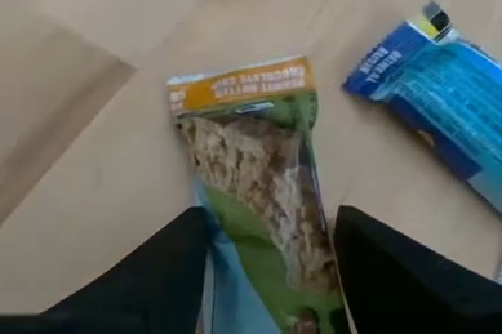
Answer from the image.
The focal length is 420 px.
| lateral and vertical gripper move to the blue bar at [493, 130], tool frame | Right by 2.4 inches / up by 0.8 inches. |
